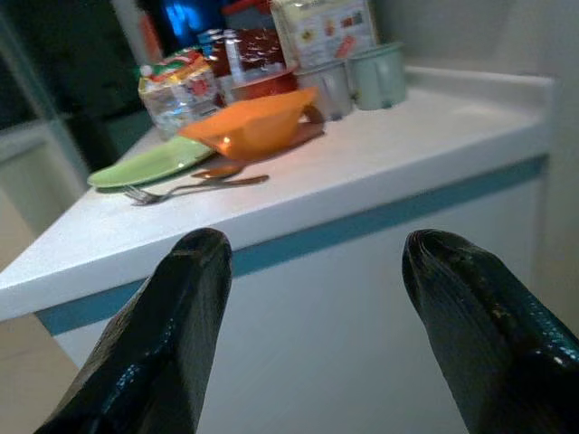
- Depth check: which is nearer the camera, point [368, 190] or point [351, 34]? Tell me briefly.
- In the depth comparison of point [368, 190] and point [351, 34], the closer one is point [368, 190].
- depth from camera for point [85, 273]
Tell me briefly.
- The camera is separated from point [85, 273] by 13.3 inches.
- Can you tell if point [330, 320] is closer to the camera than point [169, 282]? Write 1 for yes and 0 for no.
- 0
- Need depth of point [164, 62] from the camera. Tell me briefly.
- From where the picture was taken, point [164, 62] is about 30.2 inches away.
- From point [368, 190], how far is point [351, 34]? Tell me briefly.
- The vector from point [368, 190] to point [351, 34] has a length of 15.0 inches.
- depth from camera for point [474, 110]
Tell me briefly.
- From where the picture was taken, point [474, 110] is about 16.7 inches away.
